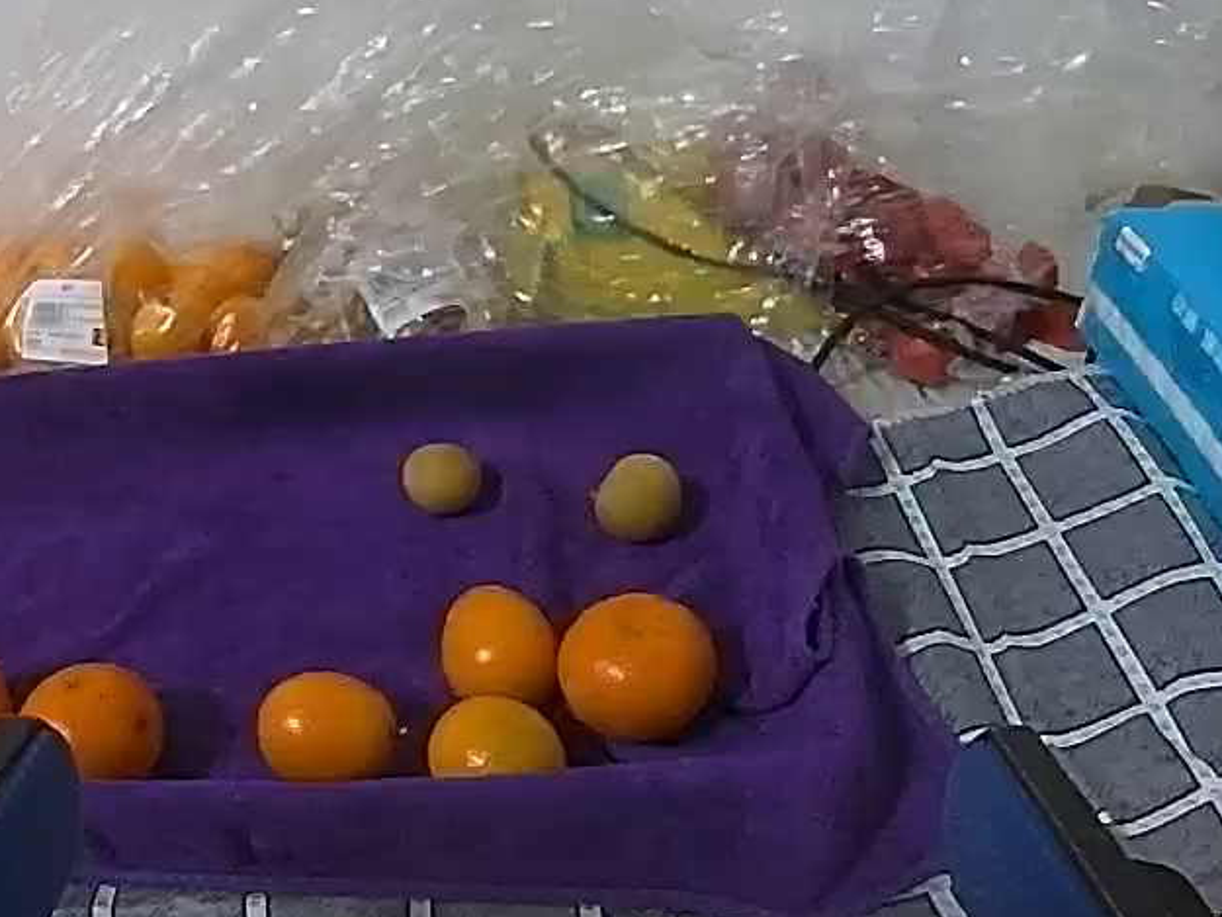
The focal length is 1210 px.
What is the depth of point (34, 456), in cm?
44.5
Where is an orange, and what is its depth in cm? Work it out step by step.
Position in the image: (638, 661)
Opposite edges: (558, 667), (714, 667)
Apparent size = 714 − 558 = 156 px
Actual size ≈ 4.1 cm
Distance from the camera = focal length × actual size ÷ apparent size = 1210 × 4.1 ÷ 156 = 31.8 cm
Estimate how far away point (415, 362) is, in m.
0.44
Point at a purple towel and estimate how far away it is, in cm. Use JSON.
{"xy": [214, 528], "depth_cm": 41.4}
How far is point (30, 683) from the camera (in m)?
0.36
